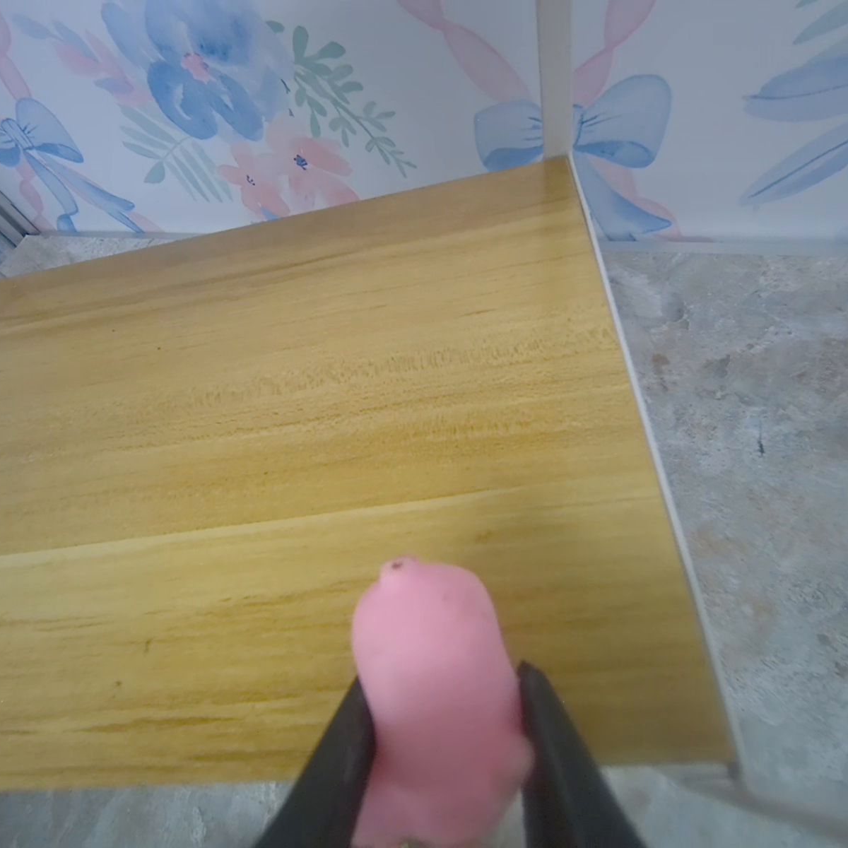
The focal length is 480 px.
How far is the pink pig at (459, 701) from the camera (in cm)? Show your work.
Physical size ≈ 2.6 cm
Endpoints: (367, 702), (519, 701)
Size in the image = √((519 − 367)² + (702 − 701)²) = 152 px
Distance = focal length × physical size / size in the image = 480 × 2.6 / 152 = 8.2 cm
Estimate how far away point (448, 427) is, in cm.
14.4
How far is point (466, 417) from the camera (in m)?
0.145
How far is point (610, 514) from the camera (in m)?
0.122
